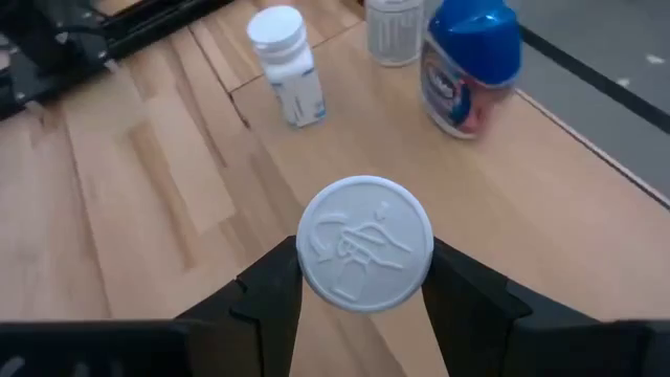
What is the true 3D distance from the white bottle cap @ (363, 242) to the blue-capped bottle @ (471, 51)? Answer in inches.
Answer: Between the white bottle cap @ (363, 242) and the blue-capped bottle @ (471, 51), the distance is 6.1 inches.
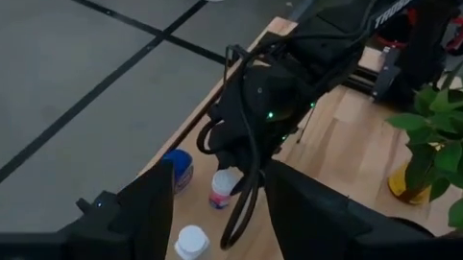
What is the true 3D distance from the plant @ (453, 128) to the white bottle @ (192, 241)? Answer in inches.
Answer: Between the plant @ (453, 128) and the white bottle @ (192, 241), the distance is 13.1 inches.
